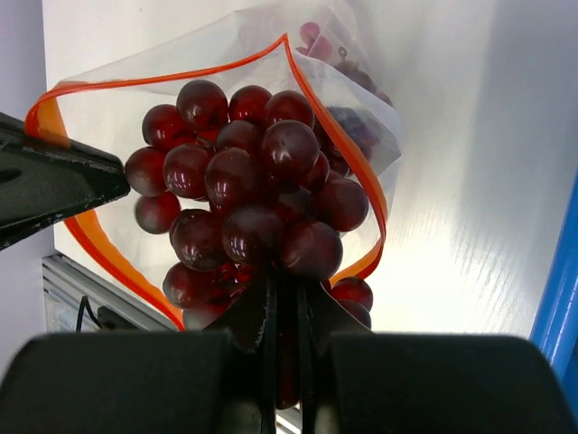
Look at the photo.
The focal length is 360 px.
The distance from the camera to the spot at pixel column 23, row 127 is 12.3 cm.
The distance from the camera to the spot at pixel column 193, row 172 is 12.3 cm.
The distance from the camera to the spot at pixel column 360, row 59 is 31.6 cm.
The distance from the camera to the spot at pixel column 444, row 183 is 30.0 cm.
The distance from the camera to the spot at pixel column 249, row 236 is 10.6 cm.
The distance from the camera to the spot at pixel column 485, row 93 is 27.2 cm.
The actual distance between the spot at pixel column 444, row 183 and the spot at pixel column 23, row 127 is close to 28.6 cm.
